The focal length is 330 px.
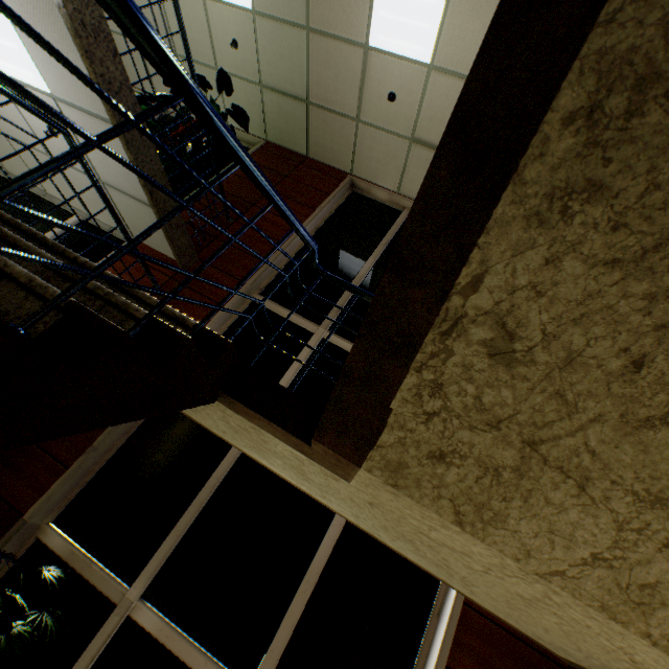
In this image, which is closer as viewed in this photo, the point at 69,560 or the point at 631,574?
the point at 631,574

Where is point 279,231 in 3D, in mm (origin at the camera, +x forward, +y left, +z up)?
(5590, 917, 1721)

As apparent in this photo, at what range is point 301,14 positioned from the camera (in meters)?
4.95

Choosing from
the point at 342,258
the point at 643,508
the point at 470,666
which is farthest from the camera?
the point at 342,258

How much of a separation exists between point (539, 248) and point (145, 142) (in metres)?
4.07

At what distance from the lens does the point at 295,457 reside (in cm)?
216

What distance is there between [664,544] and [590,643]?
1218 millimetres

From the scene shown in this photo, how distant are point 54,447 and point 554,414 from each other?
182 inches

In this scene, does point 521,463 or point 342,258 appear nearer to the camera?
point 521,463

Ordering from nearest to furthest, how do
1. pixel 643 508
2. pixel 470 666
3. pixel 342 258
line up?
1. pixel 643 508
2. pixel 470 666
3. pixel 342 258

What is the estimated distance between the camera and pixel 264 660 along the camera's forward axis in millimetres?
2945

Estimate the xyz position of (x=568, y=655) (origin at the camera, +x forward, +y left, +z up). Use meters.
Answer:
(2.59, -1.81, -2.49)

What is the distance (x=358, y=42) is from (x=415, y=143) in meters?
1.62

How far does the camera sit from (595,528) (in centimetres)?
117

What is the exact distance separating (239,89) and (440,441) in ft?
24.7

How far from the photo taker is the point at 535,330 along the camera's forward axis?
1.04m

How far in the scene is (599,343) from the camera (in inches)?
38.8

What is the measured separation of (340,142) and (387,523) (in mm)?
6197

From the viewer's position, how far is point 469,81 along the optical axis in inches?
35.4

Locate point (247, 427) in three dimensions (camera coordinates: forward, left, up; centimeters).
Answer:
(224, 58, -62)

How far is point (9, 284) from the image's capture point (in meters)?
1.14

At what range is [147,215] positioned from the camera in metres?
4.48
